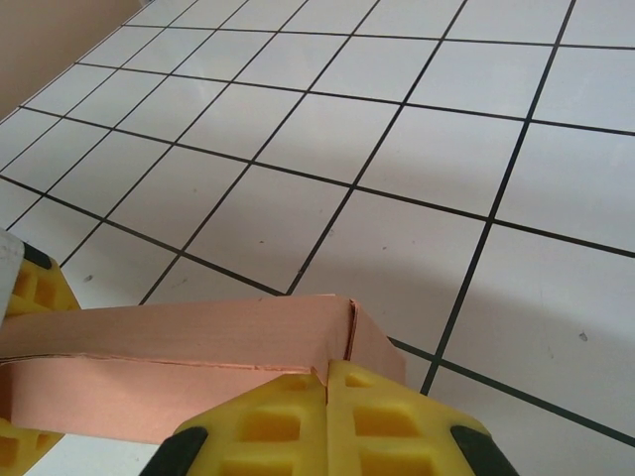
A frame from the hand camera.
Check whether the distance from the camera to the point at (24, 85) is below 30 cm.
nope
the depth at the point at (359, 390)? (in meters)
Its depth is about 0.076 m.
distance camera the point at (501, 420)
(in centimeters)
Looks like 18.8 cm.
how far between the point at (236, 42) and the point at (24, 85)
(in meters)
Just about 0.335 m.
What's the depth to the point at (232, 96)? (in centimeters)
It's roughly 41.1 cm from the lens.
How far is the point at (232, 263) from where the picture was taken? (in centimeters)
Its depth is about 28.3 cm.
